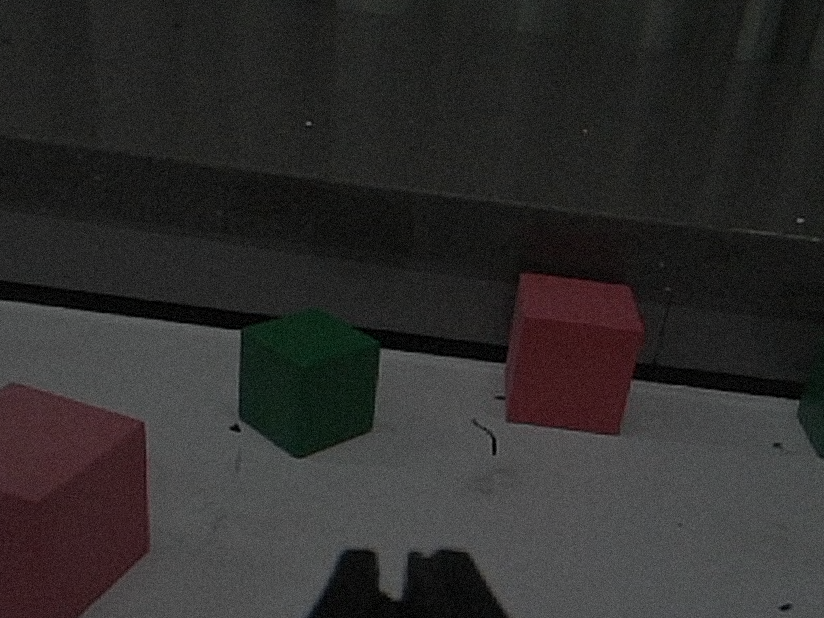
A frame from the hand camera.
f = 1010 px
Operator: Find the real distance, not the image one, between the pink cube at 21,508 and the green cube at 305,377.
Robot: 0.156 metres
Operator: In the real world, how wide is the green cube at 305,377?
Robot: 0.066 metres
